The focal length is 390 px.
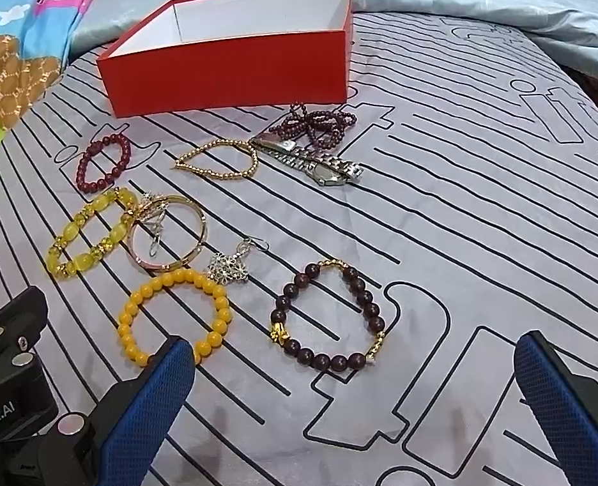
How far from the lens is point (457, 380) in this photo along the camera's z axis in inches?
6.53

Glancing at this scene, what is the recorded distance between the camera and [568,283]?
0.610 ft

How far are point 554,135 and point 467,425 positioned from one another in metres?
0.24

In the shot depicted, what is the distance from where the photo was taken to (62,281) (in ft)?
0.76

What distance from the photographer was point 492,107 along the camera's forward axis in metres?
0.30

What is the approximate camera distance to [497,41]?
1.284ft

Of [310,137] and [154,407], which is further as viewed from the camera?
[310,137]

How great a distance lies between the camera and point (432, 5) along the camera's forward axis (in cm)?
43.8

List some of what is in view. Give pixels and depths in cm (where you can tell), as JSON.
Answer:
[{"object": "silver watch", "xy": [315, 163], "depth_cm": 26.9}, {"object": "orange bead bracelet", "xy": [175, 311]}, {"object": "dark brown bead bracelet", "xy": [331, 318]}, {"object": "grey striped bed sheet", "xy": [481, 214], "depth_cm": 22.6}, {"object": "snowflake earring", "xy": [229, 270], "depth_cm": 22.0}, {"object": "purple bead string", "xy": [317, 122]}]

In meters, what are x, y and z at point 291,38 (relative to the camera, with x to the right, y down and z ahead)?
(-0.010, -0.155, 0.274)

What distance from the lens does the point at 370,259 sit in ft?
0.71

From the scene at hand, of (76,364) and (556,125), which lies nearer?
(76,364)

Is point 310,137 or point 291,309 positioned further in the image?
point 310,137

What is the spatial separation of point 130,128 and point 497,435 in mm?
364

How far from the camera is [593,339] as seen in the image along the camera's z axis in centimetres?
16.3

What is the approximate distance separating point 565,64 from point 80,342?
660 mm

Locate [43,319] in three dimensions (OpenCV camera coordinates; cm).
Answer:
(-10.9, 3.3, 14.0)

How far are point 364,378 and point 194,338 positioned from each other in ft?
0.29
